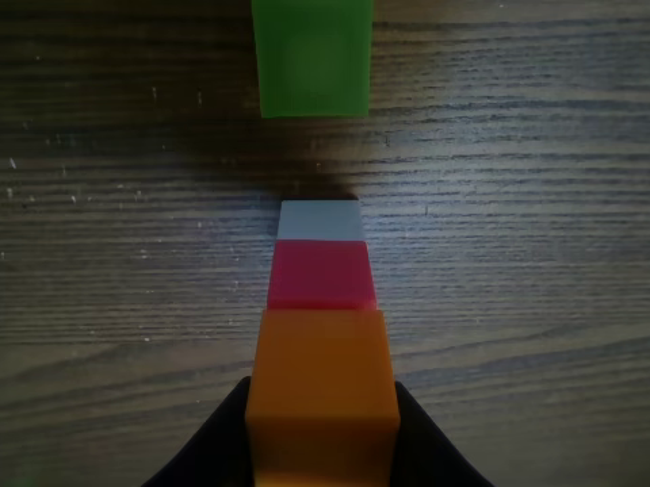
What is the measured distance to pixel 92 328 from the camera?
173 millimetres

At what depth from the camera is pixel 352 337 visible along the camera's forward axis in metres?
0.09

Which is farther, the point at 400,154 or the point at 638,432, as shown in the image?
the point at 638,432

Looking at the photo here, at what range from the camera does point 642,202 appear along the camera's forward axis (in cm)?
15.0

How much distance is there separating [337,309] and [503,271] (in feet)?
0.30

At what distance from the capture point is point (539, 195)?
0.485 ft

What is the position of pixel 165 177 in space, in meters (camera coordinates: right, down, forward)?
(-0.052, -0.021, 0.141)

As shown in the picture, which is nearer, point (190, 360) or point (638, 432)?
point (190, 360)

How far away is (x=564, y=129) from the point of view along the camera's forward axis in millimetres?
136

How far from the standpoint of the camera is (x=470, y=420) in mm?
208

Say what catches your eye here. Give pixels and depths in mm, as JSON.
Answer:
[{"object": "grey cube", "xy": [318, 219], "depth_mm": 133}, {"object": "green cube", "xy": [313, 57], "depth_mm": 98}, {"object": "red cube", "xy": [321, 275], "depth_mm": 108}, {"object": "orange cube", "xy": [321, 360], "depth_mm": 85}]

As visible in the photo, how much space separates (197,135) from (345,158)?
0.05m

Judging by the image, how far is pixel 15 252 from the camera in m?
0.15

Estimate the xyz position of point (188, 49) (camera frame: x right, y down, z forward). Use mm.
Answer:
(-38, -54, 121)

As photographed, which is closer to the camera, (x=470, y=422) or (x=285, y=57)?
(x=285, y=57)

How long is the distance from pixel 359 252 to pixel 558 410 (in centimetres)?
15.4

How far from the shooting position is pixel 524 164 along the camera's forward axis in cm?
14.2

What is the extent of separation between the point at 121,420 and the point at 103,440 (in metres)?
0.02
